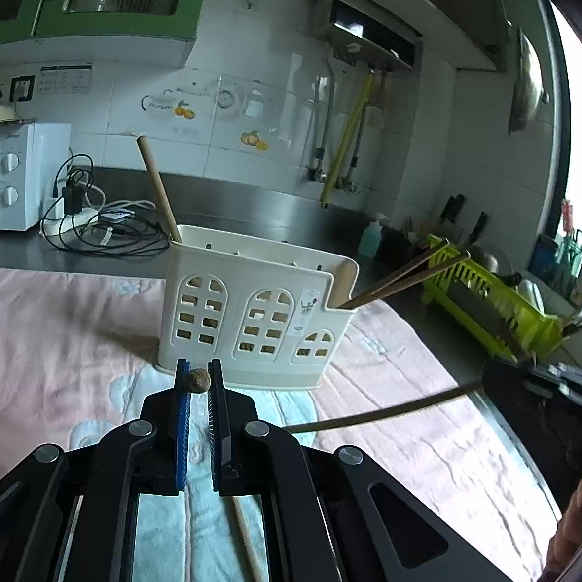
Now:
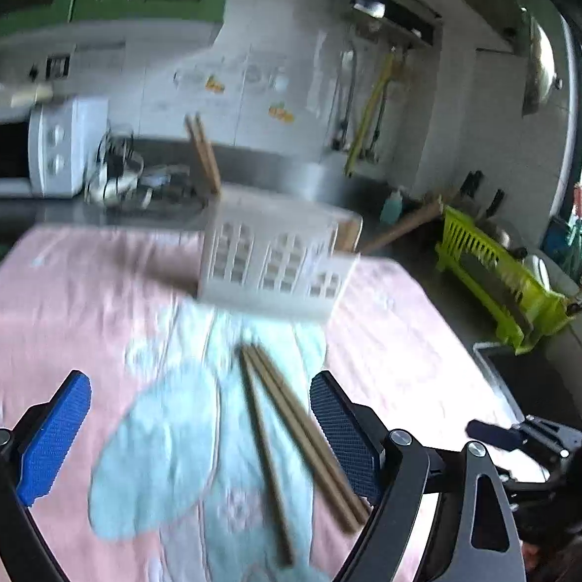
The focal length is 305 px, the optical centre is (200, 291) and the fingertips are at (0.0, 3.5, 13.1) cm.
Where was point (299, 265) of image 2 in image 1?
[284, 325]
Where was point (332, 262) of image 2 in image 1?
[324, 319]
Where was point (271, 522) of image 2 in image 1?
out of view
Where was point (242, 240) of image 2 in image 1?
[213, 296]
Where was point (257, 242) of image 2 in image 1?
[232, 299]
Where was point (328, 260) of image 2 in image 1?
[320, 317]
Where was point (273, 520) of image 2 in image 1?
out of view
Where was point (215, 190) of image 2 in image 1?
[174, 236]
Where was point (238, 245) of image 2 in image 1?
[208, 302]
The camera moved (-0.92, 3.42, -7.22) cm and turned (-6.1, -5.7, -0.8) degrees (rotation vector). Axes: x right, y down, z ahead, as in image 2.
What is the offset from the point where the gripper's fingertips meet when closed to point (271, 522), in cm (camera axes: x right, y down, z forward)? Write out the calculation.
Same point in image 1: out of view, so can't triangulate
Depth ≈ 18.2 cm
Right of the camera ≈ 5.5 cm
Down from the camera ≈ 18.1 cm
Offset = (right, down, depth) - fingertips = (5.5, 18.1, 18.2) - (0.0, 3.5, 13.1) = (5.5, 14.6, 5.1) cm
Would closing now pinch that exact spot? no
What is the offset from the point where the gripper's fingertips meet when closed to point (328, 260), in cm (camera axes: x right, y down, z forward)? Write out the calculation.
Same point in image 1: (320, 317)
Lens distortion: too large to triangulate
Depth ≈ 33.4 cm
Right of the camera ≈ 14.9 cm
Down from the camera ≈ -3.6 cm
Offset = (right, down, depth) - fingertips = (14.9, -3.6, 33.4) - (0.0, 3.5, 13.1) = (14.9, -7.1, 20.3) cm
Would closing now pinch that exact spot? no
